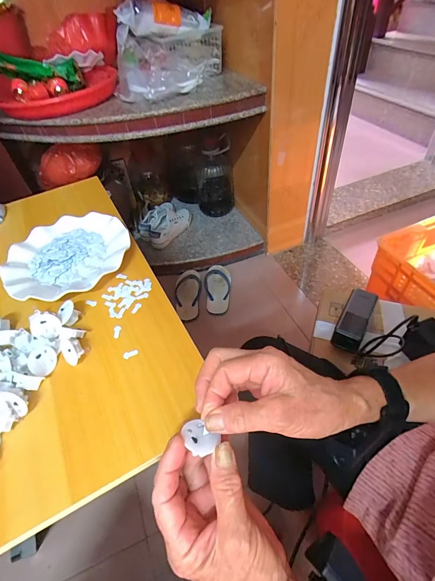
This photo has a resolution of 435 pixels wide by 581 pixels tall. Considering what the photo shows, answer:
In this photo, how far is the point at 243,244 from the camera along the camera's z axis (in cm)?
122.2

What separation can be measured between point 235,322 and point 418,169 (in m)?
1.18

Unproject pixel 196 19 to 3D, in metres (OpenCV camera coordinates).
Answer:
(-0.062, -0.809, 0.909)

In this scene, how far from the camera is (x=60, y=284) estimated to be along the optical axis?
438 millimetres

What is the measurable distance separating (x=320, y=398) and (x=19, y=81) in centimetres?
113.9

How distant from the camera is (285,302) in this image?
1077 millimetres

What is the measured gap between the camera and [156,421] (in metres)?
0.30

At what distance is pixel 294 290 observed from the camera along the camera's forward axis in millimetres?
1123

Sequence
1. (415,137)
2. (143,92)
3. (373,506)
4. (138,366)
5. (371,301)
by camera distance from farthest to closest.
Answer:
1. (415,137)
2. (143,92)
3. (371,301)
4. (373,506)
5. (138,366)

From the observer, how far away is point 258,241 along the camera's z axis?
4.048ft

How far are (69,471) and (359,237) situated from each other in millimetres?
1375

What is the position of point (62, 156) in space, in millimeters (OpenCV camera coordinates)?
(-509, -440, 999)

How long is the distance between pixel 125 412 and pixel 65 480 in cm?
7.3

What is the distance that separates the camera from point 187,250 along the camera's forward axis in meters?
1.23

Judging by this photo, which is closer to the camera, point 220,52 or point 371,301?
point 371,301

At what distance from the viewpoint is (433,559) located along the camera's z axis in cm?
30.3

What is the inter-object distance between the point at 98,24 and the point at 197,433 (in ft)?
4.18

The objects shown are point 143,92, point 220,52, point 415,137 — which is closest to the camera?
point 143,92

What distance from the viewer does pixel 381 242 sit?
79.5 centimetres

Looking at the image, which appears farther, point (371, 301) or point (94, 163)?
point (94, 163)

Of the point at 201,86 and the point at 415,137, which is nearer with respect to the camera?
the point at 201,86

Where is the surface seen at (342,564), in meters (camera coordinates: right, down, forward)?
(0.102, 0.224, 0.249)

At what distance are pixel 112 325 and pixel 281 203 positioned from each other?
90.2 cm
